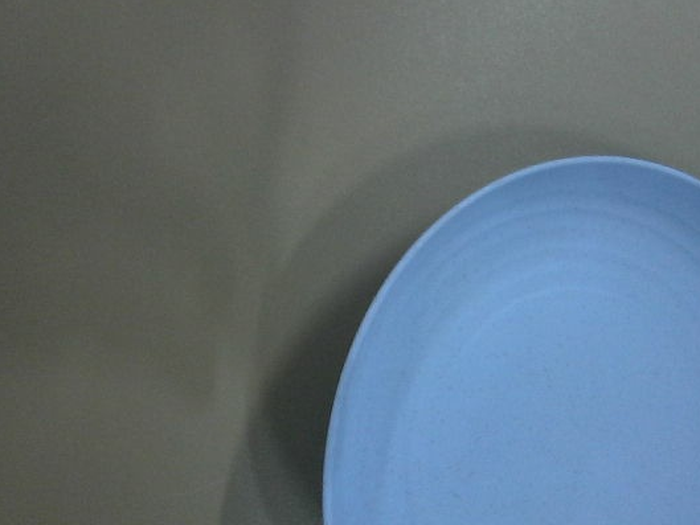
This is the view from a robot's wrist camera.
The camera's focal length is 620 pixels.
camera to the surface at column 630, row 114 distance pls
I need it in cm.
25.1cm
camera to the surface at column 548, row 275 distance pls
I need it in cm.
23.4cm
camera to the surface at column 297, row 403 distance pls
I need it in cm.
22.3cm
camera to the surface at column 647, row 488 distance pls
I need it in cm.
24.2cm
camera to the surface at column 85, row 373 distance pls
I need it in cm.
20.7cm
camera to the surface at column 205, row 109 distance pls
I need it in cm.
21.5cm
